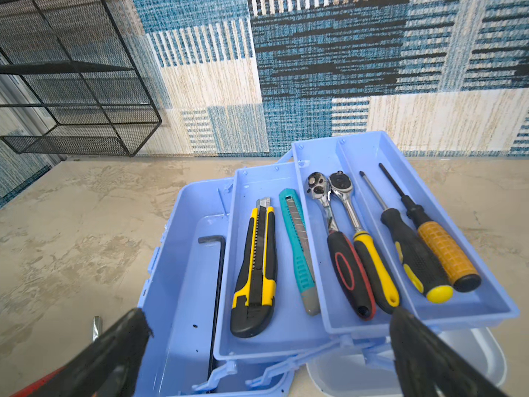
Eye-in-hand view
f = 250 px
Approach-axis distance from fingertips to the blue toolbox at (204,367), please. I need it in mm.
Roughly 98 mm ahead of the tips.
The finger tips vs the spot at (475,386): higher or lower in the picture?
The finger tips are higher in the picture.
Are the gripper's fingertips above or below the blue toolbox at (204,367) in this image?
In the image, the gripper's fingertips are above the blue toolbox at (204,367).
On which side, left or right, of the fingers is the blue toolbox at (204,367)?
Left, no doubt.
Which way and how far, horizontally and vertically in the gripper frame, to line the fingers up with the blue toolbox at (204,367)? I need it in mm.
It's 68 mm to the left and 203 mm down.
